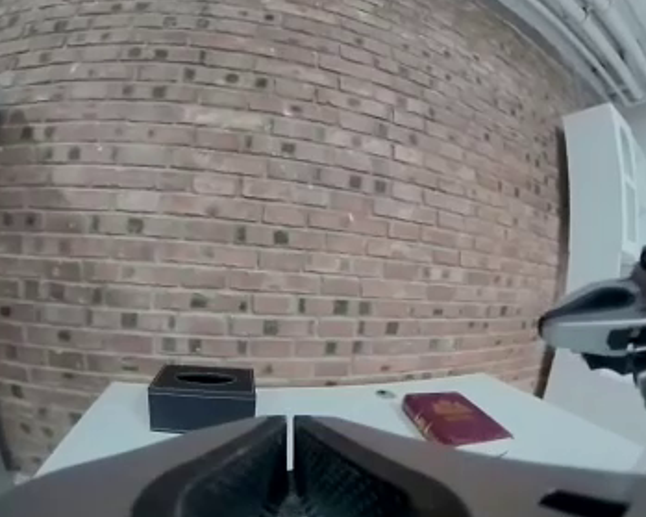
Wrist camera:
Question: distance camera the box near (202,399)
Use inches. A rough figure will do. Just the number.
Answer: 17

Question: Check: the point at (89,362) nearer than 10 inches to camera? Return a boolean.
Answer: false

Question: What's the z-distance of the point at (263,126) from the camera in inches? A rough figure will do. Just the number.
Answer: 27

